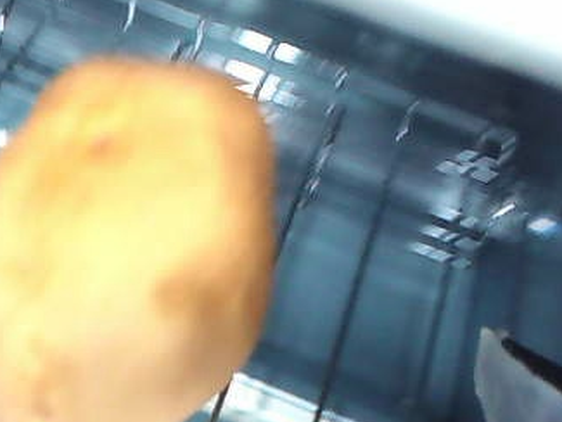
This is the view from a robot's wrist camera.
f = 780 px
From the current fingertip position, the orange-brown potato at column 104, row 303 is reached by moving 2.0 centimeters left, 1.0 centimeters up and 0.2 centimeters back.
